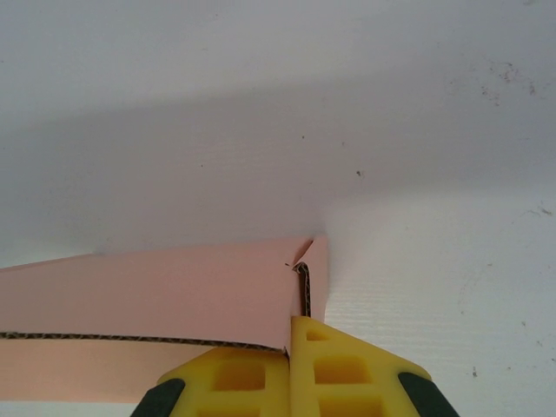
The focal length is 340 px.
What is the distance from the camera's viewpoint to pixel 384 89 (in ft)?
0.66

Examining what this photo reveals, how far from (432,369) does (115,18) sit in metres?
0.30

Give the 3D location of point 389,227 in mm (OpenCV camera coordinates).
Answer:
(63, 11, 195)

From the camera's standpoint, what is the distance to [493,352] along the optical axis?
0.18 m

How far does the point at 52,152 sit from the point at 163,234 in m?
0.10

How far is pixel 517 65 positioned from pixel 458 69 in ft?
0.10

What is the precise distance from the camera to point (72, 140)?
0.772 feet

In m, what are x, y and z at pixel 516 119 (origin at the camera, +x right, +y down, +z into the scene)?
(0.132, -0.050, 0.188)

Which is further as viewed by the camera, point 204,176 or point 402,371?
point 204,176

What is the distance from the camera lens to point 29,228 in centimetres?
23.5

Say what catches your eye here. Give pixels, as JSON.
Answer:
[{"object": "box", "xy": [156, 294]}]

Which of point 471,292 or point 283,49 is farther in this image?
point 283,49

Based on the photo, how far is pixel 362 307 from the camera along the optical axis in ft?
0.63

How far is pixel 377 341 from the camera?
0.624 feet

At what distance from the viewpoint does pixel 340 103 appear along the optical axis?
0.21m

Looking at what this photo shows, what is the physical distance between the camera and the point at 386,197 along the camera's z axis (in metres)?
0.20

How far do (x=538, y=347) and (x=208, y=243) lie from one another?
190mm
